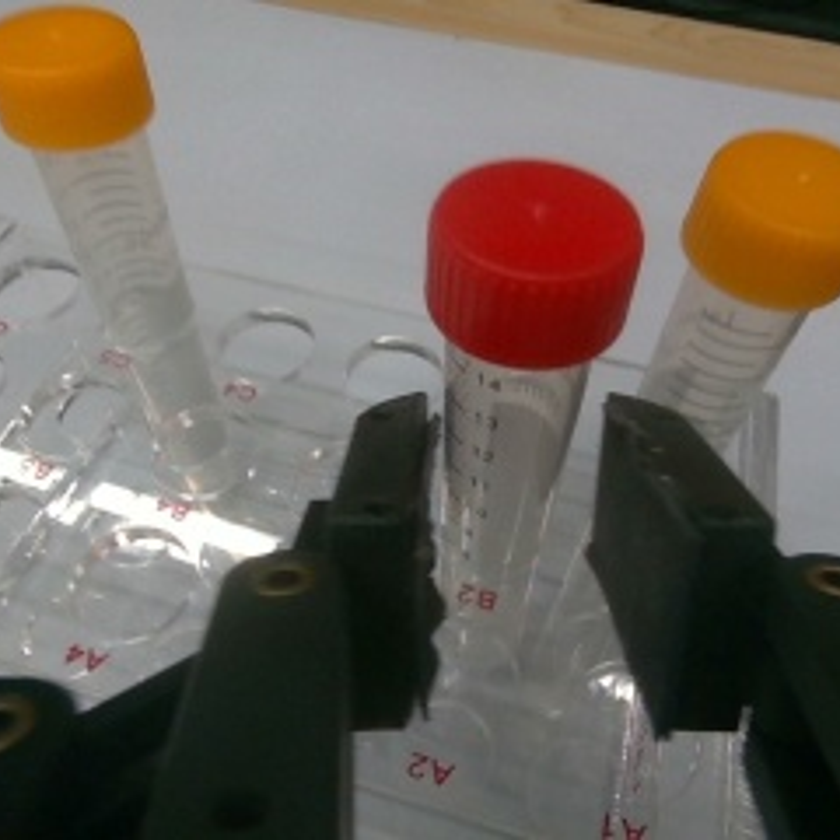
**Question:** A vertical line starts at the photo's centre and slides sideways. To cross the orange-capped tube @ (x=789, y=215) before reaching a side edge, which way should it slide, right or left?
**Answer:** right

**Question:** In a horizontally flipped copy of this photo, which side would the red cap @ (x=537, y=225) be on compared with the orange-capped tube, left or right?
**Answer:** right

